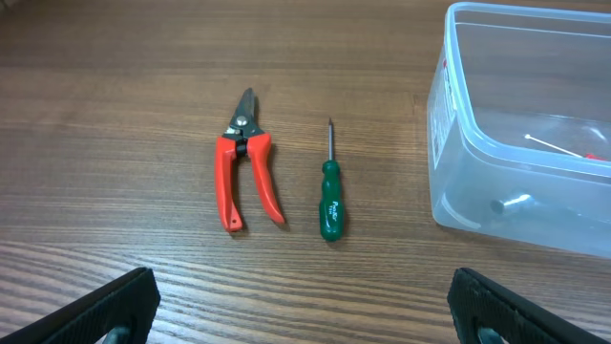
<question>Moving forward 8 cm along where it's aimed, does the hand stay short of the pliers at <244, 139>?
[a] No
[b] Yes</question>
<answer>[b]</answer>
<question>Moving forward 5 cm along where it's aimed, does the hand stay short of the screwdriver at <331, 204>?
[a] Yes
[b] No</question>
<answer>[a]</answer>
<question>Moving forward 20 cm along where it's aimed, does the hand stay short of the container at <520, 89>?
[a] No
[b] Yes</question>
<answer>[b]</answer>
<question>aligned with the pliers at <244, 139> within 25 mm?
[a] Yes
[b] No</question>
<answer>[b]</answer>
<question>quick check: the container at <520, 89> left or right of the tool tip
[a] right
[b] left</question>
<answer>[a]</answer>
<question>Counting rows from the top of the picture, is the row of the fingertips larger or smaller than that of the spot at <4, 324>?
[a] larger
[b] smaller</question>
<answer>[b]</answer>
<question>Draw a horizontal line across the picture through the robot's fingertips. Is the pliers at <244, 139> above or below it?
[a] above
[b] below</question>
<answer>[a]</answer>
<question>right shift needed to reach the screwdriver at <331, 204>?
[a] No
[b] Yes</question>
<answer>[b]</answer>
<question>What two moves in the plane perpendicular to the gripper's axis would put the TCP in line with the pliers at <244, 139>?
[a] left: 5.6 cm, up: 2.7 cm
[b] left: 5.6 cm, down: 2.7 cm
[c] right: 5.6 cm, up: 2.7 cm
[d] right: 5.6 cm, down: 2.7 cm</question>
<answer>[b]</answer>
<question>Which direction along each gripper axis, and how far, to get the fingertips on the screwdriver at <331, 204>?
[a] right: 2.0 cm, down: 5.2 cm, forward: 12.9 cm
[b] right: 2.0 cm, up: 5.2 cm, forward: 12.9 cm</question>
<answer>[a]</answer>
